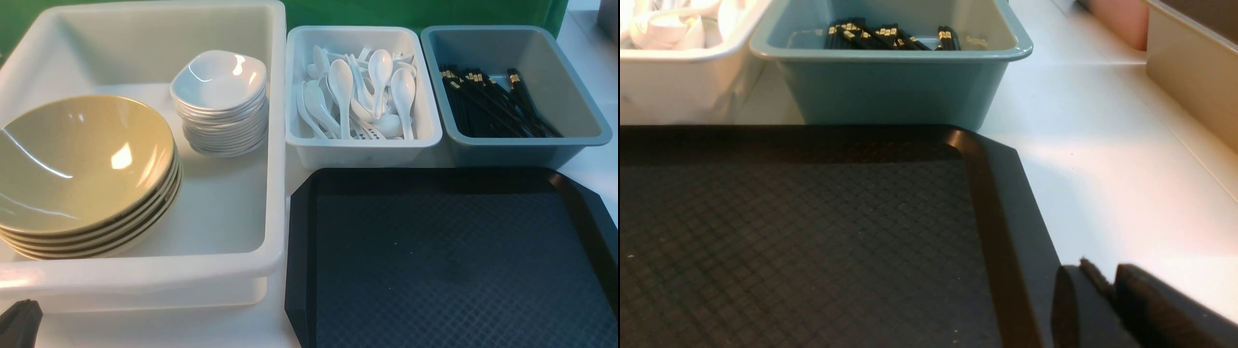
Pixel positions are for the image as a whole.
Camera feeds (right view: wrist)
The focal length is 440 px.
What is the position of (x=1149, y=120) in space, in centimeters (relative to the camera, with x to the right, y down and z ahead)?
(21.3, -6.2, 44.4)

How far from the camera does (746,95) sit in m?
0.442

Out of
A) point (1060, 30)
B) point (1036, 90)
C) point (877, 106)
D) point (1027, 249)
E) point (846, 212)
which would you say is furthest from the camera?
point (1060, 30)

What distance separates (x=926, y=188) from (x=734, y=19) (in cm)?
27.8

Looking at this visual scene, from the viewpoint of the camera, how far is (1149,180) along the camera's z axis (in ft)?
1.213

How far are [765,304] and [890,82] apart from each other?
7.72 inches

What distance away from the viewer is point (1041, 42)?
1.966 feet

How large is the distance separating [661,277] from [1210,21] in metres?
0.521

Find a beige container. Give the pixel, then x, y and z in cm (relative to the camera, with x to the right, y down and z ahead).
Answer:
(1195,72), at (25.1, -10.7, 43.0)

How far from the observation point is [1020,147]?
40.3cm

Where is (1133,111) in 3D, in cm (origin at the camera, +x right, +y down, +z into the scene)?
(20.3, -7.3, 45.7)

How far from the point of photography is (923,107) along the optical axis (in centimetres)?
38.8

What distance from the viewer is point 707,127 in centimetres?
39.0

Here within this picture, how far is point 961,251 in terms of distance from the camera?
29.8 cm

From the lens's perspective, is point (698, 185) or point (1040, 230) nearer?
point (1040, 230)

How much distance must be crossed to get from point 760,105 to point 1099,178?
0.329 metres

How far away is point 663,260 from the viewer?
0.932 ft

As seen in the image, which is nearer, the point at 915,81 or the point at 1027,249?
the point at 1027,249
